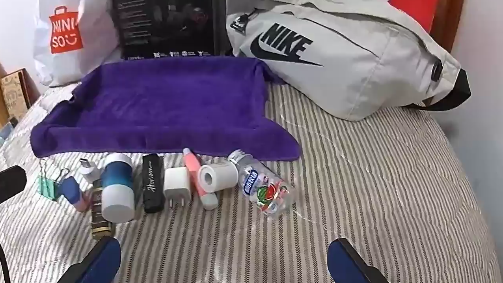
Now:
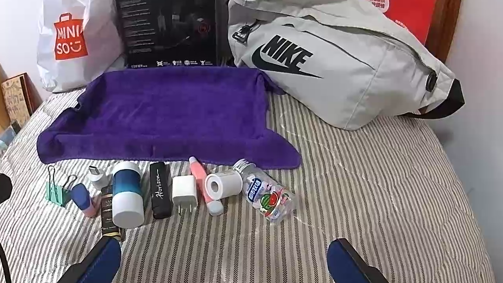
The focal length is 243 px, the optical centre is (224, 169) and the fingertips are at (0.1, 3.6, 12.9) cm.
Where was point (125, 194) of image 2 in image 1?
[115, 187]
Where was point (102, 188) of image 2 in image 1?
[94, 181]
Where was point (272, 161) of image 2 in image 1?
[270, 152]
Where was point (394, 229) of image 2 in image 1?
[399, 225]
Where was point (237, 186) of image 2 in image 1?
[232, 179]
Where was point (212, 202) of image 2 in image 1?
[206, 195]
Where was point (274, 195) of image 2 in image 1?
[272, 188]
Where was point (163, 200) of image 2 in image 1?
[154, 193]
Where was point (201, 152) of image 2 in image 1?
[195, 144]
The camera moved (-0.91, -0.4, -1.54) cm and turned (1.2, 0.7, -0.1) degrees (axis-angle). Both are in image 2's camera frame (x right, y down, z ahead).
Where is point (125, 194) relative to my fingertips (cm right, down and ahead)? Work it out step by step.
In image 1: (115, 187)
Lens distortion: too large to triangulate
Depth by eye ≈ 24.6 cm
Right of the camera ≈ -10.7 cm
Down from the camera ≈ 2.8 cm
From the fingertips = (right, down, depth) − fingertips = (-10.7, 2.8, 24.6) − (0.1, 3.6, 12.9) = (-10.8, -0.8, 11.7) cm
Between the fingers? no
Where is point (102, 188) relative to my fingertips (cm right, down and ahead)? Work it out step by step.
In image 1: (94, 181)
Lens distortion: too large to triangulate
Depth by eye ≈ 28.4 cm
Right of the camera ≈ -15.7 cm
Down from the camera ≈ 2.5 cm
From the fingertips = (right, down, depth) − fingertips = (-15.7, 2.5, 28.4) − (0.1, 3.6, 12.9) = (-15.8, -1.1, 15.5) cm
Between the fingers? no
